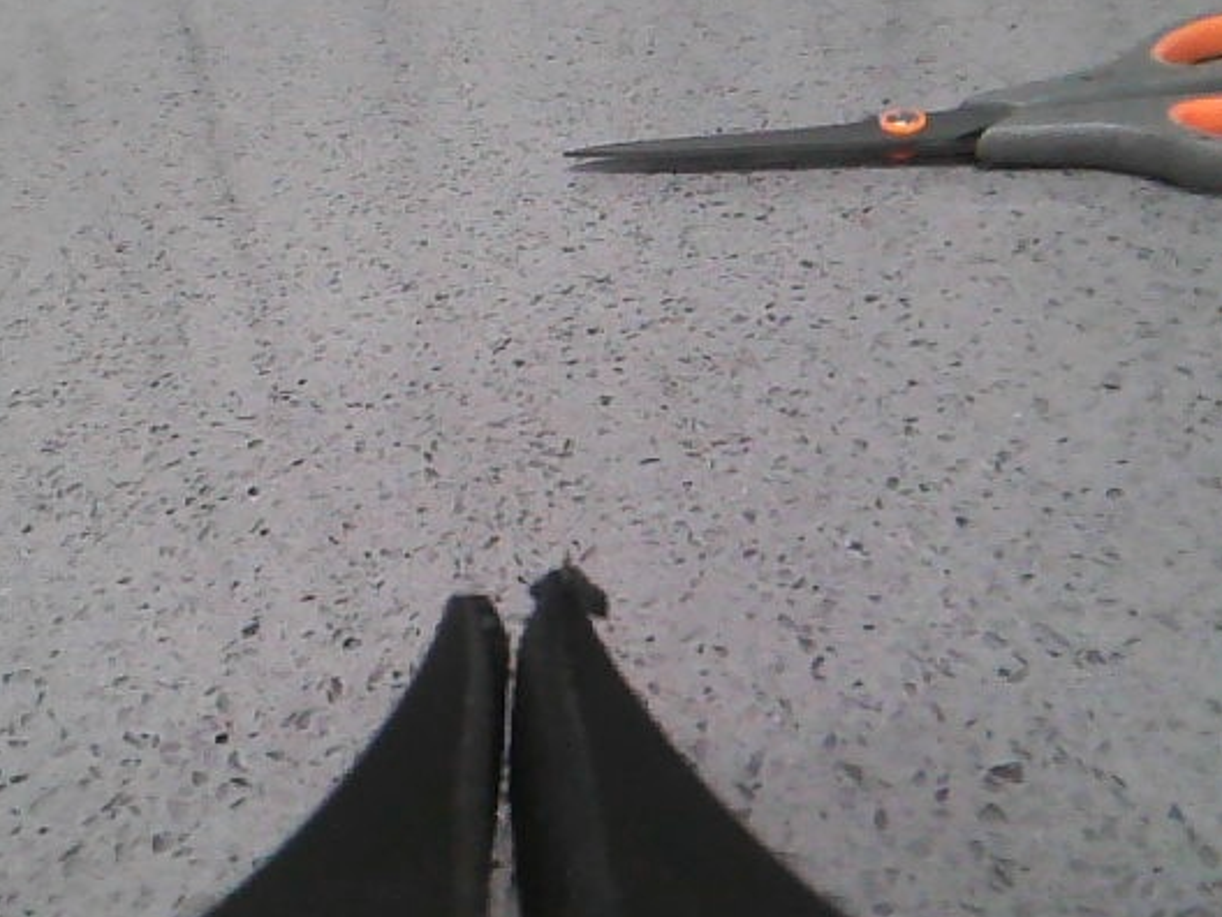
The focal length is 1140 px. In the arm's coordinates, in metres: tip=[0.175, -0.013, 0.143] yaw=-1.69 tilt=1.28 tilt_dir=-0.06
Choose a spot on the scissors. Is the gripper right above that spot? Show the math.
Scissors: at (1162, 114)
Going straight down, the gripper lands at: (554, 877)
Gap right in the image ≈ 0.137 m
Gap up in the image ≈ 0.156 m
Image right, in the arm's axes = (cos(yaw), sin(yaw)) = (cos(-1.69), sin(-1.69)) = (-0.119, -0.993)
Image up, in the arm's axes = (-sin(yaw), cos(yaw)) = (0.993, -0.119)
Move = gap right * image right + gap up * image up = 0.137 * (-0.119, -0.993) + 0.156 * (0.993, -0.119) = (0.139, -0.155) m
Target = tip + move = (0.175, -0.013) + (0.139, -0.155) = (0.314, -0.168) m
Distance to move = sqrt(0.139^2 + (-0.155)^2) = 0.208 m
Lined up (within 0.02 m)? 0.208 >= 0.02, so no
